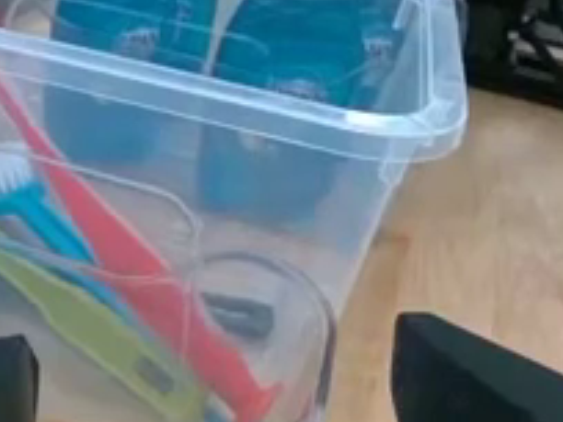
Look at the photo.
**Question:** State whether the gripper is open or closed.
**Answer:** The gripper is open.

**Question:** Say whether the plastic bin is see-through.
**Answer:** Yes, it is see-through.

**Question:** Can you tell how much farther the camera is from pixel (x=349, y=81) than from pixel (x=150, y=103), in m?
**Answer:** That's about 0.175 m.

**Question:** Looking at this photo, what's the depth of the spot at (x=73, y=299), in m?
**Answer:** 0.298 m or so.

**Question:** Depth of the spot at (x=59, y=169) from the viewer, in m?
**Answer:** 0.274 m.

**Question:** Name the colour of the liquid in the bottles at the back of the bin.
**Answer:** The liquid is blue.

